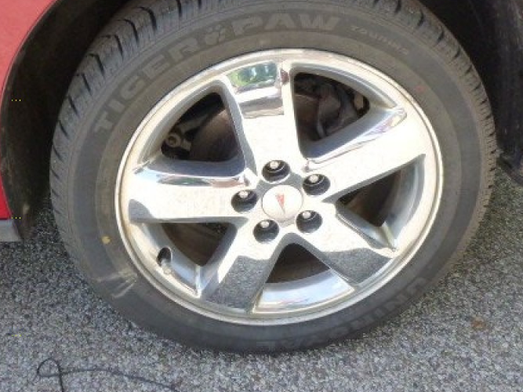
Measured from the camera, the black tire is 1.65 m away.
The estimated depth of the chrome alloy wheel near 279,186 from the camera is 1.77 m.
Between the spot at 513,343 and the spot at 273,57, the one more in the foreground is the spot at 273,57.
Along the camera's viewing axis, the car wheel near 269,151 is 1.74 m out.
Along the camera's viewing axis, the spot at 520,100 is 1.83 m out.
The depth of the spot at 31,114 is 1.84 m.
